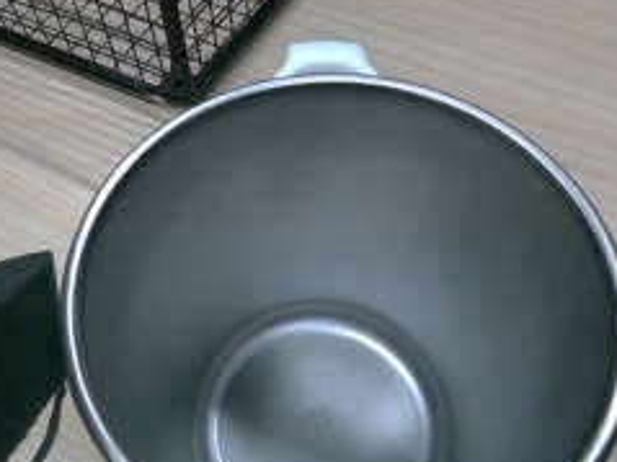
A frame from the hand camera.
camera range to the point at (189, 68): 0.237 meters
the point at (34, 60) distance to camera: 0.264 meters
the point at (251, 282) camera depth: 0.115 meters
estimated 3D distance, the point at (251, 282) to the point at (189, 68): 0.151 meters
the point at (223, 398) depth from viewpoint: 0.115 meters
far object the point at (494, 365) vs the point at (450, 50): the point at (450, 50)
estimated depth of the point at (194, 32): 0.258 meters
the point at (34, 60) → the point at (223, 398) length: 0.221 meters
